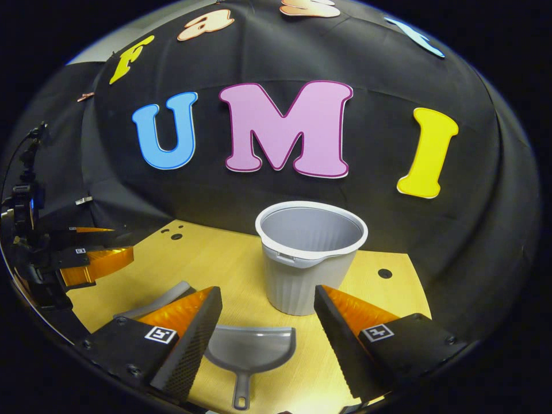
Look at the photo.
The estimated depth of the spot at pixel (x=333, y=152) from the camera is 17.3 inches.
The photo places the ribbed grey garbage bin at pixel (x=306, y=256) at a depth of 9.9 inches.
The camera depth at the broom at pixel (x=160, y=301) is 12.0 inches.
